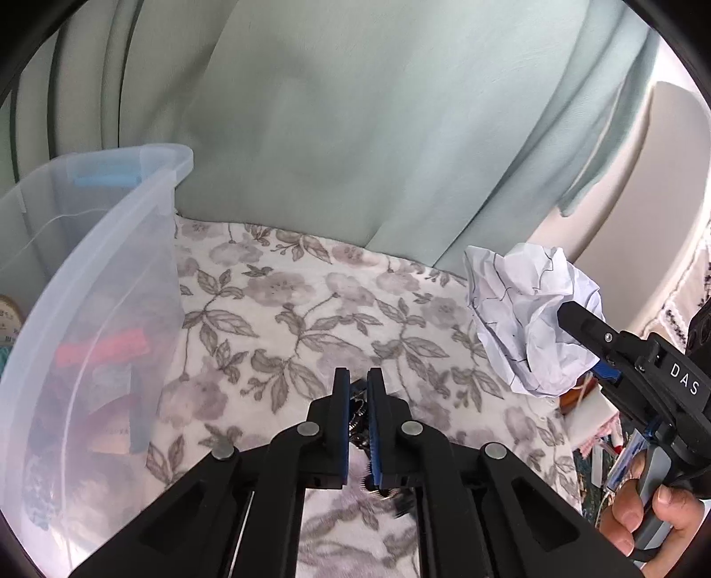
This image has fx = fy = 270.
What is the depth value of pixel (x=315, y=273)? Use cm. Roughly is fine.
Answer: 34 cm
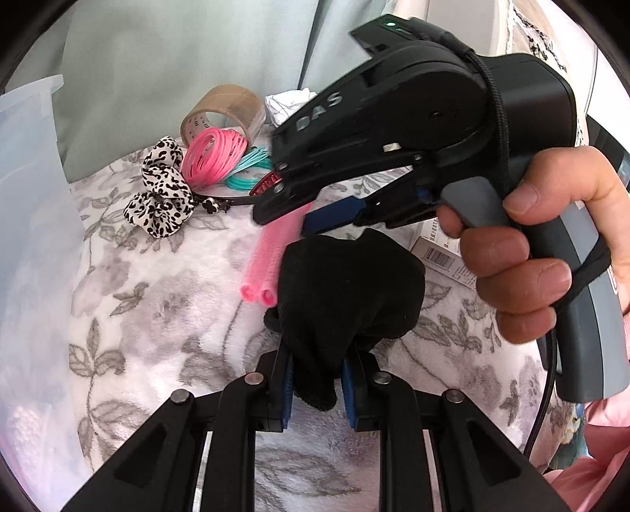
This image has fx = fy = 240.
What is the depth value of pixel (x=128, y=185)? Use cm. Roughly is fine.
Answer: 22 cm
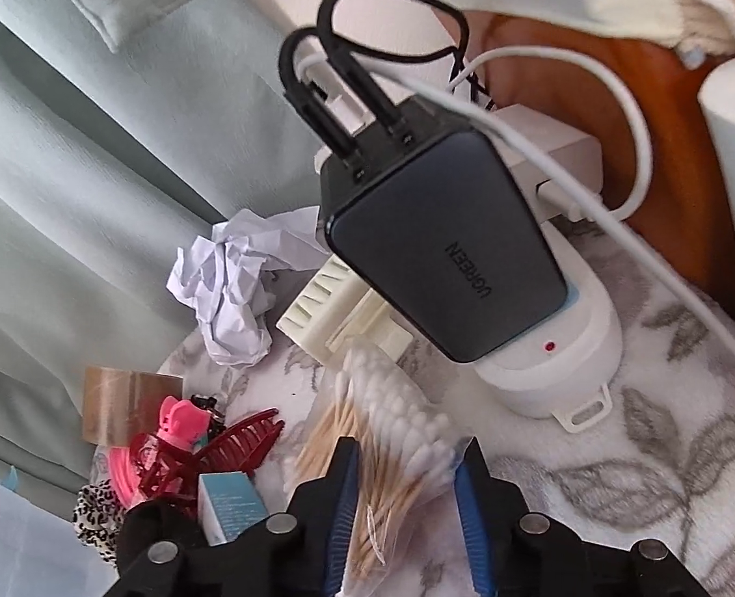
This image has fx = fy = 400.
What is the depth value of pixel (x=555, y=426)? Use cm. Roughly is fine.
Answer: 12 cm
